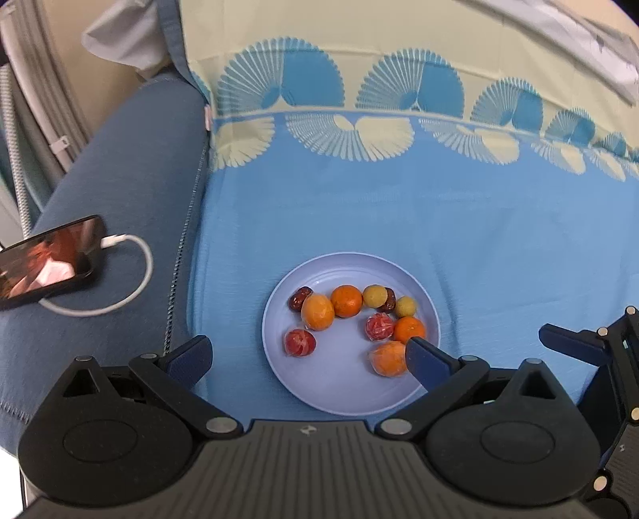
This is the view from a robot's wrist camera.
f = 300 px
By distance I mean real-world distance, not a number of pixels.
pixel <547, 252> to pixel <193, 300> straight line: 22.1 inches
distance from camera to pixel <547, 252>: 15.6 inches
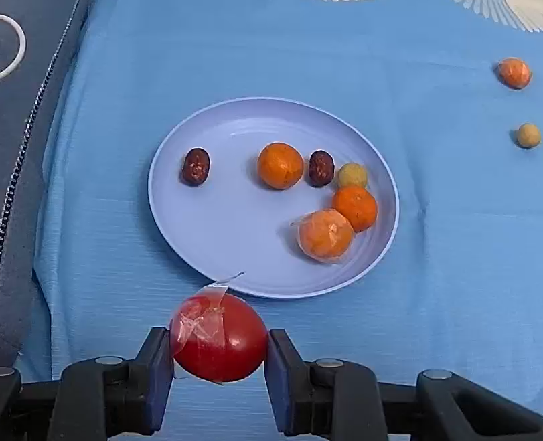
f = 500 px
pixel <227, 349> to pixel <368, 150> straight line: 12.5 inches
distance from camera to pixel <264, 416>: 12.3 inches
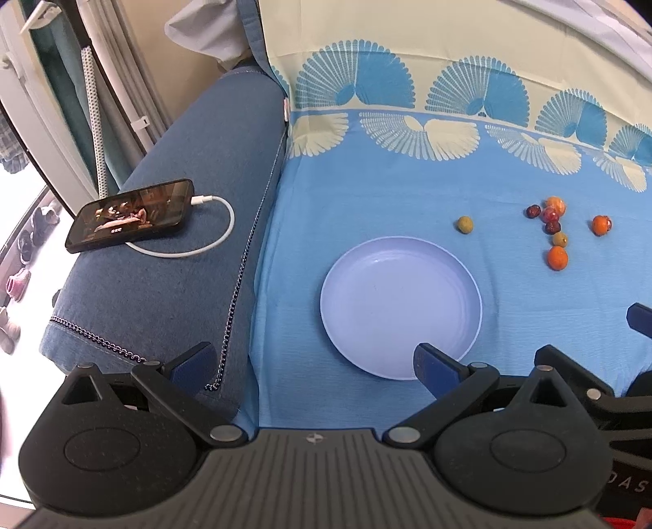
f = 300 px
pixel <130, 150> to pixel <159, 241> straight line: 25.9 inches
distance from camera to pixel <384, 141>: 22.9 inches
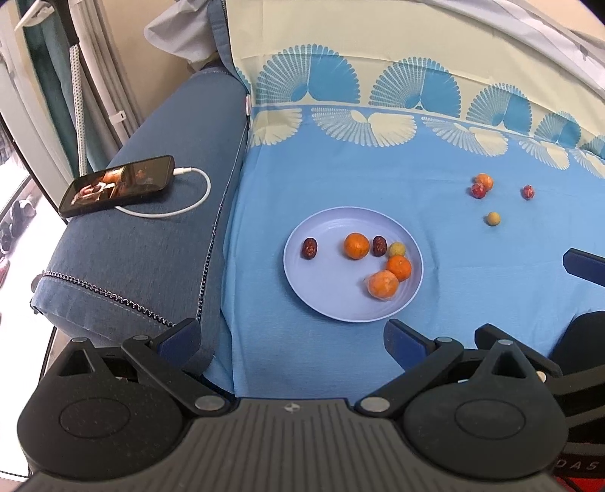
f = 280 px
pixel <492, 351> to pixel <301, 272> straight line: 12.8 inches
distance from camera to pixel <283, 188>: 20.6 inches
